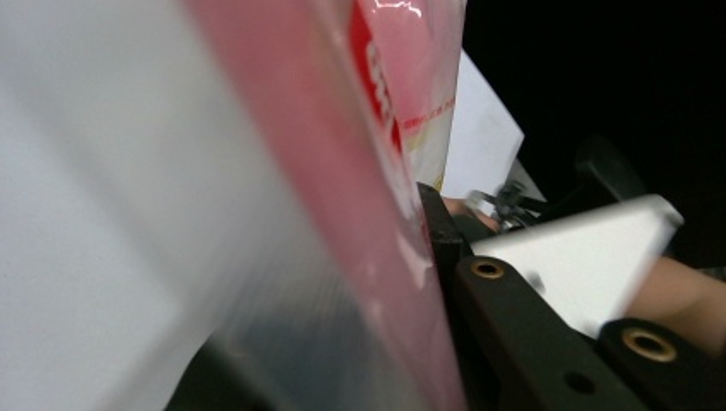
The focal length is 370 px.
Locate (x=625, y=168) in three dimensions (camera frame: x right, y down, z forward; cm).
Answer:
(33.4, -4.7, 46.9)

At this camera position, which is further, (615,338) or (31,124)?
(31,124)

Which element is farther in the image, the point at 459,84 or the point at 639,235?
the point at 459,84

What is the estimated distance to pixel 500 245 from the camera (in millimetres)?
127

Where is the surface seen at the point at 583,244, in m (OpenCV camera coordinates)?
(0.080, 0.014, 0.134)

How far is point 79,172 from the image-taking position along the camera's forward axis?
0.205 metres

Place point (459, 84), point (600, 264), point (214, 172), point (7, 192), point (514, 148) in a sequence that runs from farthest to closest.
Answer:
1. point (514, 148)
2. point (459, 84)
3. point (214, 172)
4. point (7, 192)
5. point (600, 264)

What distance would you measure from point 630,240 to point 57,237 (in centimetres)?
26.4

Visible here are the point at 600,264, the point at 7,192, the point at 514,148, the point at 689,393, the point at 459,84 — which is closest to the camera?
the point at 689,393

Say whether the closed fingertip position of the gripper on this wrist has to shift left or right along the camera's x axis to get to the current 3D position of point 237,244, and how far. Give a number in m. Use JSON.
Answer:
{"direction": "left", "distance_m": 0.093}

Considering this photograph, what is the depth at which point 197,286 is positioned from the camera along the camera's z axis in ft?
0.740

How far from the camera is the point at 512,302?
6.4cm

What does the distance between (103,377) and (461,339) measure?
20.1 cm

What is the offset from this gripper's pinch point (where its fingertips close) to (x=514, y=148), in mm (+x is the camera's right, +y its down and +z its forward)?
(192, -79, 383)

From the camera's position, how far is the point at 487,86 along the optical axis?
488 mm

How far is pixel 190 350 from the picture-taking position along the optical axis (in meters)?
0.215

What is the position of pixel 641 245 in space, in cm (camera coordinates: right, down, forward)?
(10.2, 1.5, 13.6)

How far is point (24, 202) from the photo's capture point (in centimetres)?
18.8

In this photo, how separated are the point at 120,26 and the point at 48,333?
186 mm

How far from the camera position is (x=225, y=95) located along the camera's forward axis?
267 millimetres

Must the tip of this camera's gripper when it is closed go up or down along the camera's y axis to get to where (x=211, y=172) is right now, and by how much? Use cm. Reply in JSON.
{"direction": "up", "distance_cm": 2.4}

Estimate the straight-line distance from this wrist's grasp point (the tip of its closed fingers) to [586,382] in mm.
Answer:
70

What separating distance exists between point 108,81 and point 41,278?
0.119 metres

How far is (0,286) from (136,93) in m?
0.127

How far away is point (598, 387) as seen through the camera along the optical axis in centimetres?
4.6

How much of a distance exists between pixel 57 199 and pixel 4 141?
0.122 feet

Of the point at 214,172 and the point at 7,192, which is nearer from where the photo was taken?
the point at 7,192
